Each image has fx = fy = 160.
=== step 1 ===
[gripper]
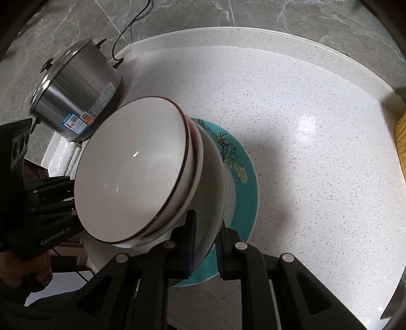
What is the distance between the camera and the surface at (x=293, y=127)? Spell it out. Twenty-two centimetres
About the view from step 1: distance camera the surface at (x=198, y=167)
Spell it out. Ten centimetres
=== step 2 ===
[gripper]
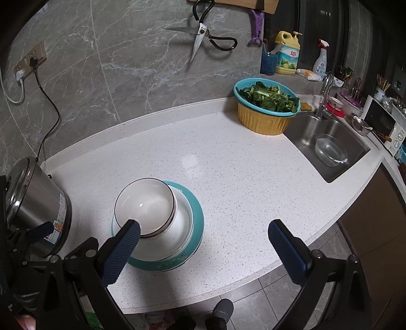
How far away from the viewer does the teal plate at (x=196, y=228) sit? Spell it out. Thirty centimetres
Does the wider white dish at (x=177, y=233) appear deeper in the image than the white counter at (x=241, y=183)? No
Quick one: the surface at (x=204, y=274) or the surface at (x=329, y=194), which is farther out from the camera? The surface at (x=329, y=194)
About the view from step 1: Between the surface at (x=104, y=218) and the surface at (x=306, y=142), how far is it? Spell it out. Twenty-eight centimetres
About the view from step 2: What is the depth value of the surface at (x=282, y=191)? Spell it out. Forty-one centimetres
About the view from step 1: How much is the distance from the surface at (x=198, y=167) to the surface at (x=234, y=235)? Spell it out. Five centimetres
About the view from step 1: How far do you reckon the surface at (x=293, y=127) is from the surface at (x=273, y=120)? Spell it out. Four centimetres
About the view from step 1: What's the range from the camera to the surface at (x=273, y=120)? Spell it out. Twenty-three centimetres
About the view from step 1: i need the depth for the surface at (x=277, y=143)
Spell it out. Twenty-two centimetres
